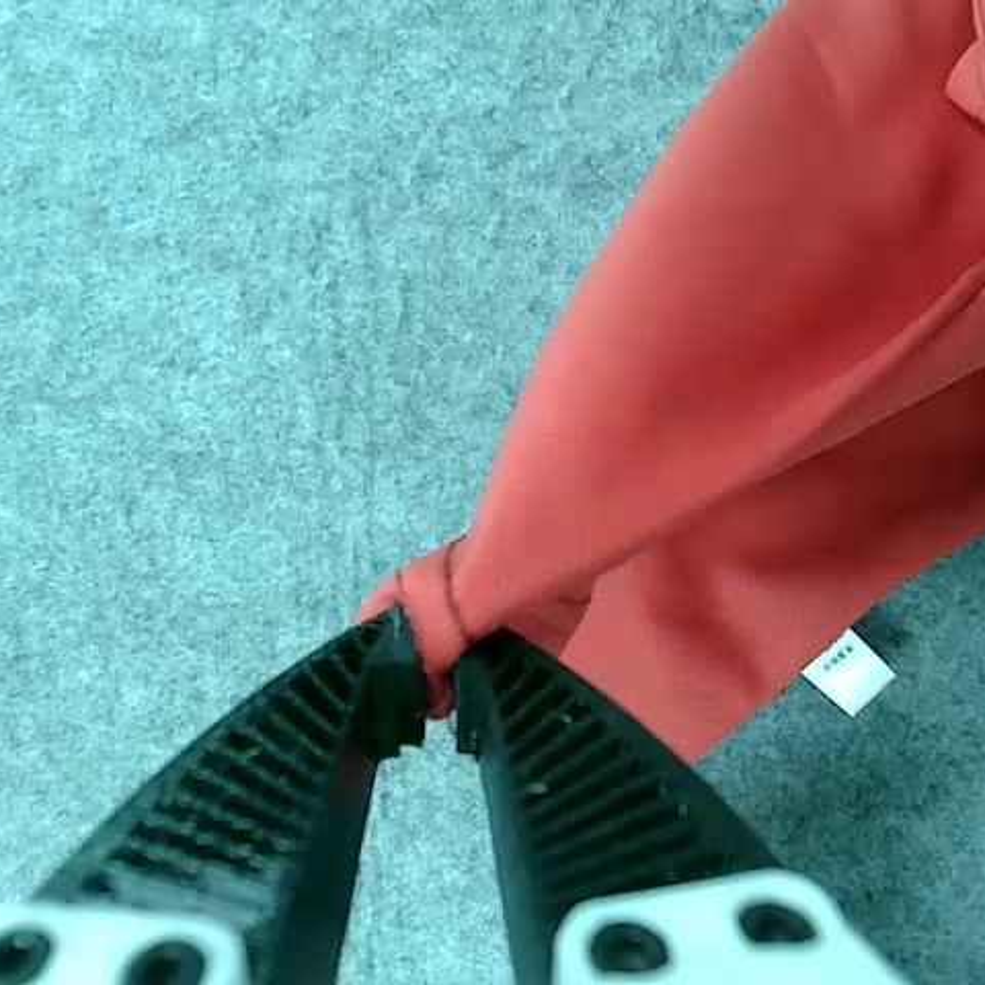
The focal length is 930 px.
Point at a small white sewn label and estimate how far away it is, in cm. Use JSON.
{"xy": [850, 672], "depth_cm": 22.8}
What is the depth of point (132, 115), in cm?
29.0
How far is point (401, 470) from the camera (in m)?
0.264
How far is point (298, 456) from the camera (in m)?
0.273
